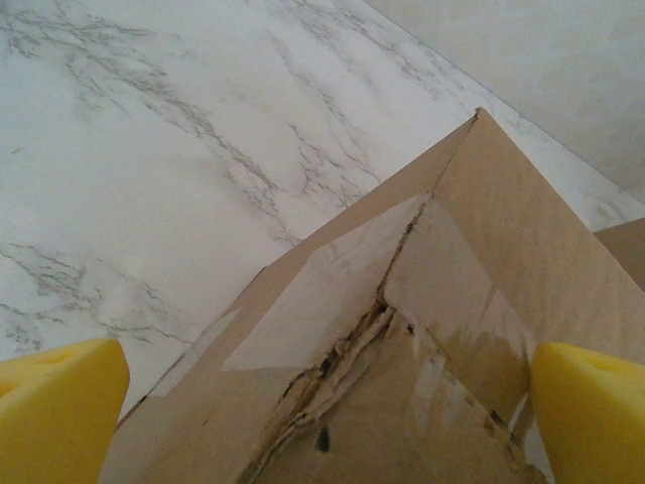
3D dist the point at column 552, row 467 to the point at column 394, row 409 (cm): 4.6
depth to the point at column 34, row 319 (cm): 17.5
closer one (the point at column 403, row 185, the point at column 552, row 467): point at column 552, row 467
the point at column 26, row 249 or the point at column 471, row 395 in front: point at column 471, row 395
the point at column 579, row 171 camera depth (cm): 48.3
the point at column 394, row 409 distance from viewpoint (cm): 6.8
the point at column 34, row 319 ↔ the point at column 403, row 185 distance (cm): 17.2
